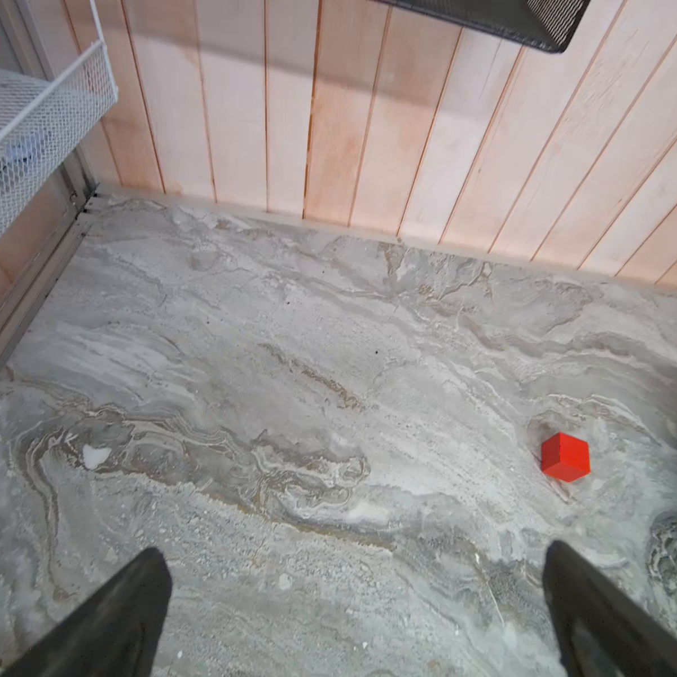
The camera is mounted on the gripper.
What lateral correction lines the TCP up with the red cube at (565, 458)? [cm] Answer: 18.9 cm to the right, approximately.
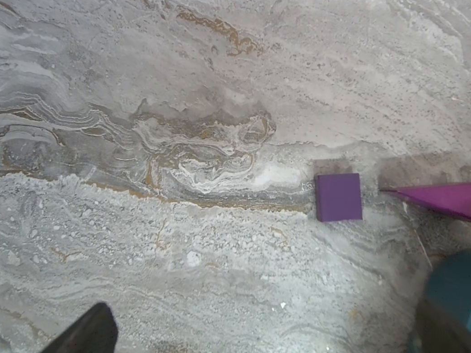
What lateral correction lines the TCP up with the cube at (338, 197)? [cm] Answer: 5.0 cm to the right, approximately.
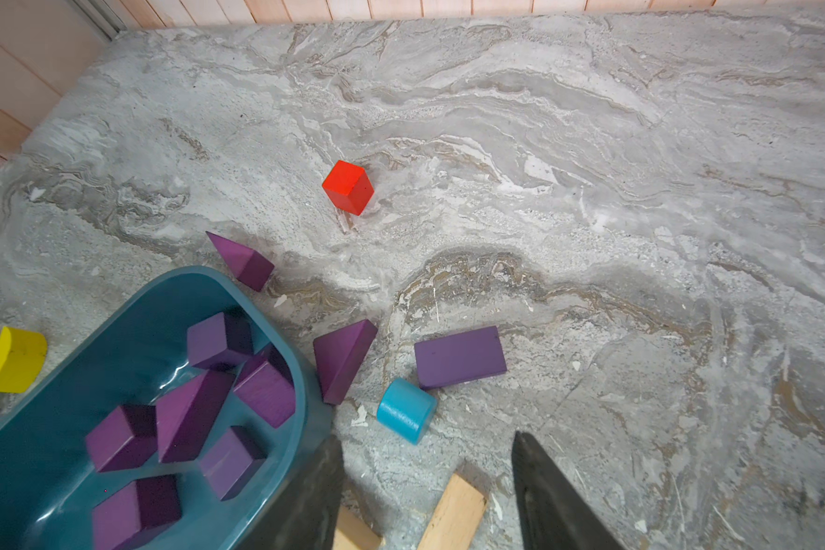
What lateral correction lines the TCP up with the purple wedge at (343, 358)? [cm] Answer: 6.2 cm to the left, approximately.
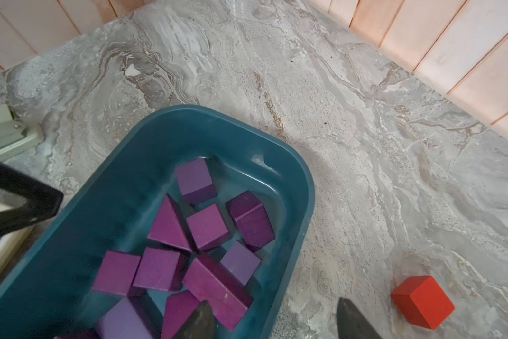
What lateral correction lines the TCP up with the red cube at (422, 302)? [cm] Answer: 12.5 cm to the right, approximately.
